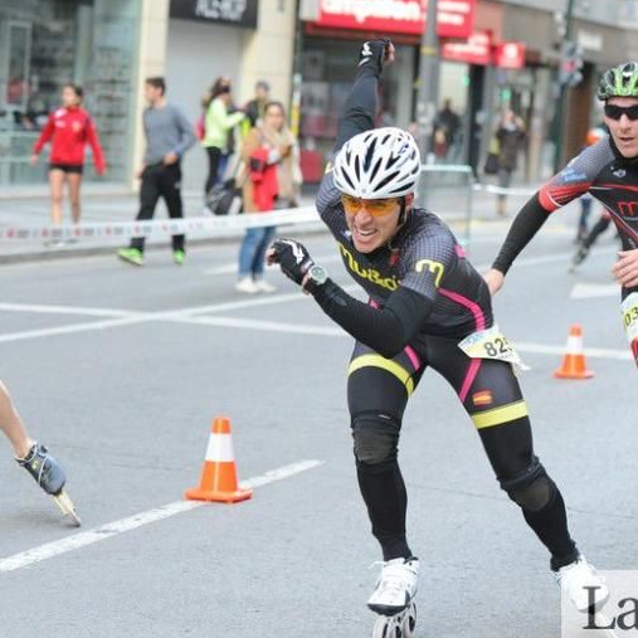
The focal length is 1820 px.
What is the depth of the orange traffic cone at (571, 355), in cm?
1231.2
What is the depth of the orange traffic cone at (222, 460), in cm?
781.6
